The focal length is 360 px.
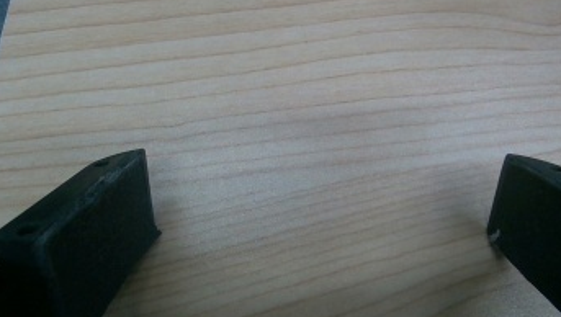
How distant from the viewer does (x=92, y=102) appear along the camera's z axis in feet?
0.371

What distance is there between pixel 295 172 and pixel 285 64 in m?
0.040

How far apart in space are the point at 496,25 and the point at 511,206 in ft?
0.268

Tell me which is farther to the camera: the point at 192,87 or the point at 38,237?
the point at 192,87

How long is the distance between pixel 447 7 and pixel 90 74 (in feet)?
0.425

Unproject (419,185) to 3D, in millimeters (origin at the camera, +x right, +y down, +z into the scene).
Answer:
(40, 8, 102)

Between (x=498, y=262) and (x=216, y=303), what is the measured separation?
7.4 cm

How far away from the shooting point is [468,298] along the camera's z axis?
0.293 feet

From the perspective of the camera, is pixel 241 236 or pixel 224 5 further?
pixel 224 5

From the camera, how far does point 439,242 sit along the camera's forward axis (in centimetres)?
9.5

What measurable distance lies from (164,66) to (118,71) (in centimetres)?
1.5

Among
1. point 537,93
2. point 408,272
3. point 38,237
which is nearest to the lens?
point 38,237

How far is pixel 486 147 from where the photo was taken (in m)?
0.107

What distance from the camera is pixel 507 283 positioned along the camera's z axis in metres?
0.091

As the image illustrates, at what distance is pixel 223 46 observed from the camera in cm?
12.3

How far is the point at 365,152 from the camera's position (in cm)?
10.6

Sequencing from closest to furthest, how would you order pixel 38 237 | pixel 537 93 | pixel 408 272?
1. pixel 38 237
2. pixel 408 272
3. pixel 537 93

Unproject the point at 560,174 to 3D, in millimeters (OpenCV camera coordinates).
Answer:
(58, 3, 71)

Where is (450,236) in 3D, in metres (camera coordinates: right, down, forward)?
(0.046, 0.021, 0.096)

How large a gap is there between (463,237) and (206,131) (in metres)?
0.080

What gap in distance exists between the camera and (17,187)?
0.332 feet

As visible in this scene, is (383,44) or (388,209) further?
(383,44)

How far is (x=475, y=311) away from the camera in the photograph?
88 millimetres
